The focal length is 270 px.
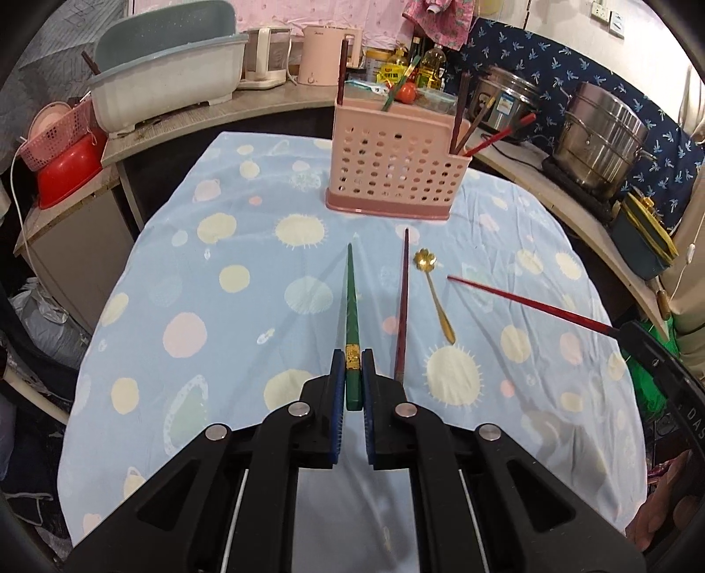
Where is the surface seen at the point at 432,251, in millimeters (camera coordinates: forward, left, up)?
(337, -103, 44)

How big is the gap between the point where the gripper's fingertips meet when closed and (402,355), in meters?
0.120

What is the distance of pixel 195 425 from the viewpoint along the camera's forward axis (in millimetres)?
166

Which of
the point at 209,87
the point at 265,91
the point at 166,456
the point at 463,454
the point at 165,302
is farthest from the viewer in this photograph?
the point at 265,91

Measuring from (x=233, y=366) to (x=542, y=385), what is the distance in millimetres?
315

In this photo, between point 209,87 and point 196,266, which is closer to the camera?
point 196,266

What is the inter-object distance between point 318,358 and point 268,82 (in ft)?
2.645

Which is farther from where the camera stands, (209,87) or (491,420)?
(209,87)

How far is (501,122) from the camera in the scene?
724mm

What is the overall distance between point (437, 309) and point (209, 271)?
249 mm

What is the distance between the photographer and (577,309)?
0.309 metres

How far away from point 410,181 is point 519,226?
238 millimetres

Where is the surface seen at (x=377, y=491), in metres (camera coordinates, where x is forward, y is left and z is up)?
(0.159, -0.019, -0.153)

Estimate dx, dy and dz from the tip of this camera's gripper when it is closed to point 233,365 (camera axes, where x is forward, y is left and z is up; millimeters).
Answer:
(78, 101, -32)

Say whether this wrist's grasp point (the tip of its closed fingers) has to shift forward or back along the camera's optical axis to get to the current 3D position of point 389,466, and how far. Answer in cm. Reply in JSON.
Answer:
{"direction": "back", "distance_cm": 6.6}

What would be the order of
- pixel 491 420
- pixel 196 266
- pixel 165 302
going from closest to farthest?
pixel 491 420 < pixel 165 302 < pixel 196 266

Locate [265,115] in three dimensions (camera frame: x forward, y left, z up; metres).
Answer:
(0.526, 0.207, 0.403)

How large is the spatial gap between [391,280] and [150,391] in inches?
10.50

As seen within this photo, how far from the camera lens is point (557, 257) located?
378 mm

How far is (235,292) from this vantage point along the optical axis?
256mm

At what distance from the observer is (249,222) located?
32.2 cm

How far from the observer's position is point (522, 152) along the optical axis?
74.0 centimetres

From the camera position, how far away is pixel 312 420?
0.247ft

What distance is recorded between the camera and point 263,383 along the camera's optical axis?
0.203m

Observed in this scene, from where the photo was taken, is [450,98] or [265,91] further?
[450,98]

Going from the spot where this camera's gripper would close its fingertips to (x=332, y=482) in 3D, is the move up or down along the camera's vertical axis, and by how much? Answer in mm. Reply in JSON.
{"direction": "down", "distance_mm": 108}

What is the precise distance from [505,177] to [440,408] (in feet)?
1.984
